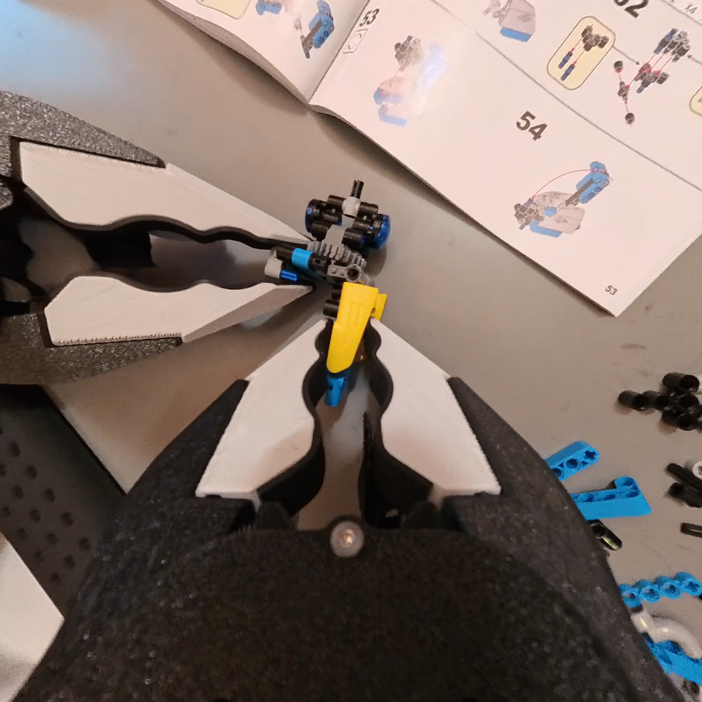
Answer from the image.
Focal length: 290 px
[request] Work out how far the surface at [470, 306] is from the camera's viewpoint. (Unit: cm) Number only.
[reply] 14.7
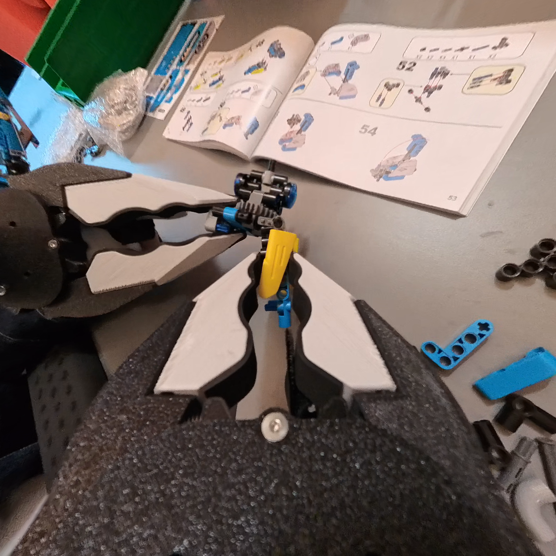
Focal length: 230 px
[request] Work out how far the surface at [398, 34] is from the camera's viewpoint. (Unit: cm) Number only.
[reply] 17.8
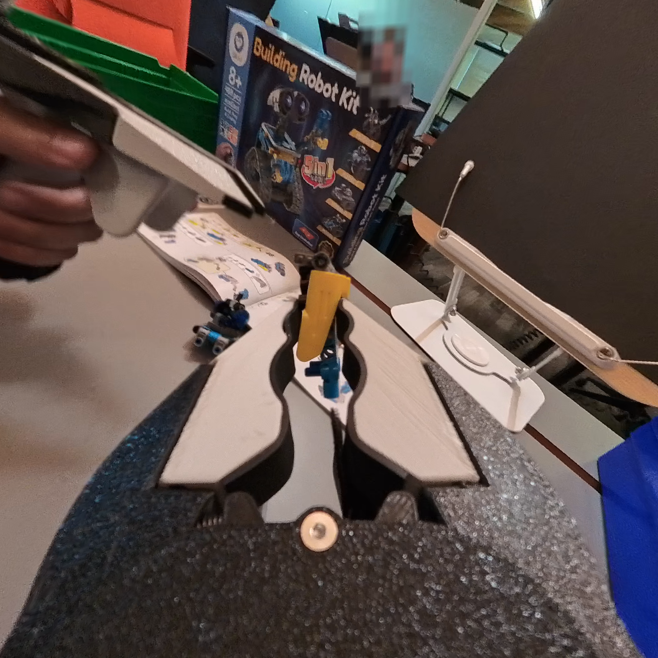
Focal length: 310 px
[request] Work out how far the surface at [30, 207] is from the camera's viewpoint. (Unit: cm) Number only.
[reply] 16.3
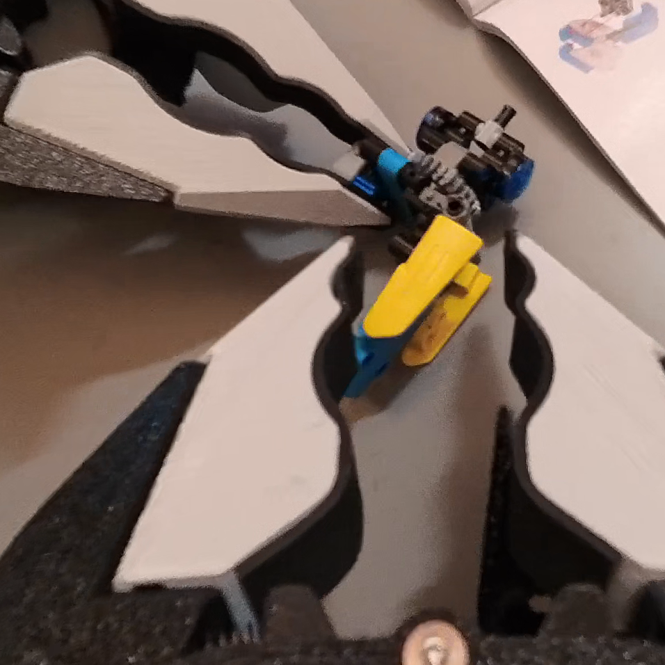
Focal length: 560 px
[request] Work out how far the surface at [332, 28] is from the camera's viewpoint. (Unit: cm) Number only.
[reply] 23.3
